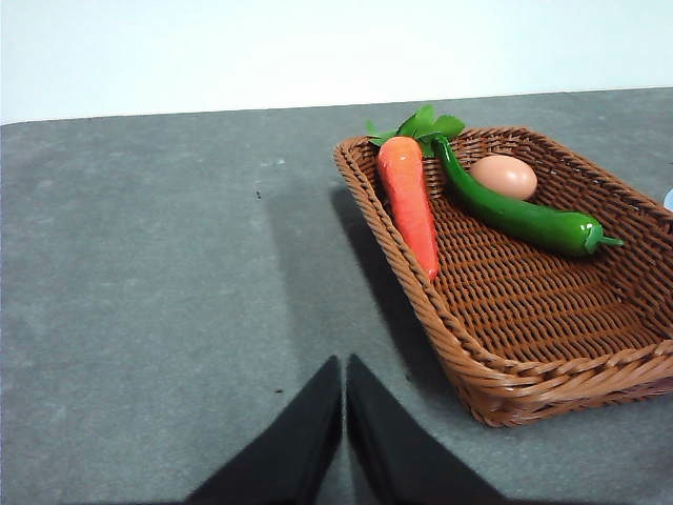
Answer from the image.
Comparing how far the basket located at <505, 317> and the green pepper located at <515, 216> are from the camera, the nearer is the basket.
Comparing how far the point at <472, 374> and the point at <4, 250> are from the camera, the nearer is the point at <472, 374>.
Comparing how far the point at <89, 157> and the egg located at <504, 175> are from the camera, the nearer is the egg located at <504, 175>.
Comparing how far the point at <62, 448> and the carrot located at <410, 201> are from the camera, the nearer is the point at <62, 448>.
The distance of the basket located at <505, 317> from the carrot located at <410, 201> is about 4.3 inches.
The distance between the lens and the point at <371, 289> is 13.7 inches.
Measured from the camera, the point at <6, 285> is 13.8 inches away.
